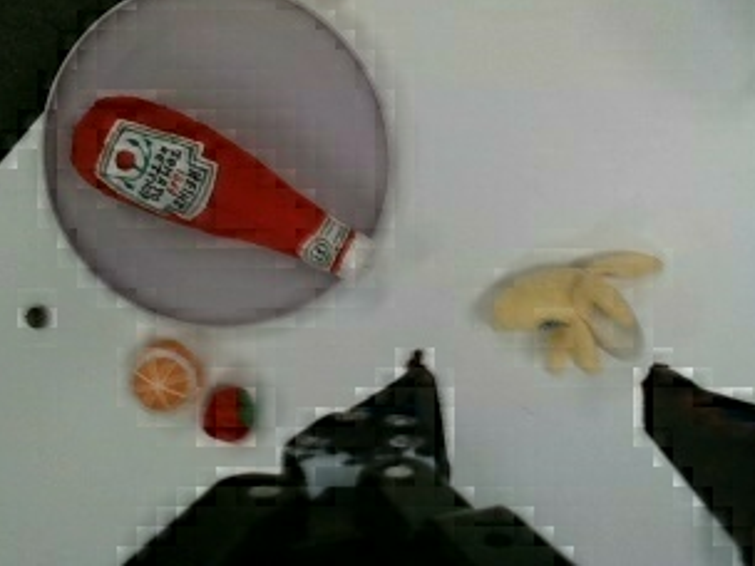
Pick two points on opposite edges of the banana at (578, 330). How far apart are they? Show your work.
Actual span ≈ 8.5 cm
Opposite edges: (565, 261), (587, 371)
Apparent span = √((587 - 565)² + (371 - 261)²) = 112 px
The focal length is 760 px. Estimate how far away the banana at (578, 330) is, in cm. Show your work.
Depth = focal length × actual span / apparent span = 760 × 8.5 / 112 = 57.7 cm
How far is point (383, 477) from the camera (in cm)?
10.8
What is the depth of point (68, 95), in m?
0.556
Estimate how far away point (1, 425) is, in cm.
57.4
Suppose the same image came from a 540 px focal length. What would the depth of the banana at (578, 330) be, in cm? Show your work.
Depth = focal length × actual span / apparent span = 540 × 8.5 / 112 = 41.0 cm
